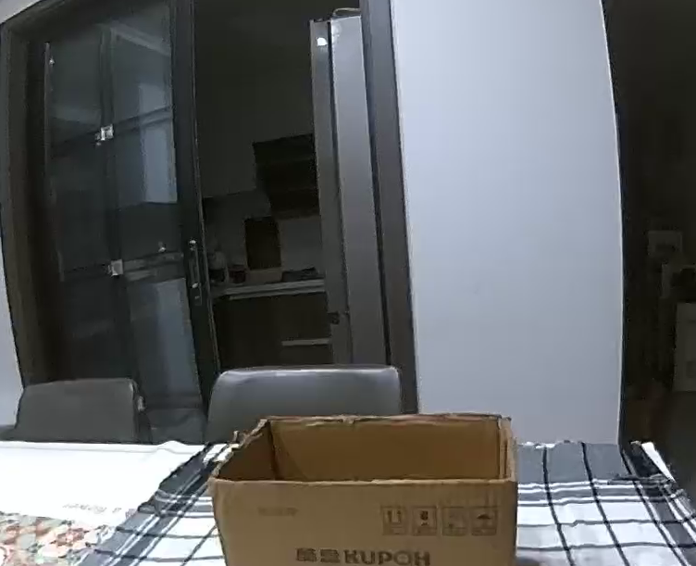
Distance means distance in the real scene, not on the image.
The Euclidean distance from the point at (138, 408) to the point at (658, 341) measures 3.31 m.
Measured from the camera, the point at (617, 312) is 1.46 m away.
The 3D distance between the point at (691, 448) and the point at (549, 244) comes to 1.61 m.
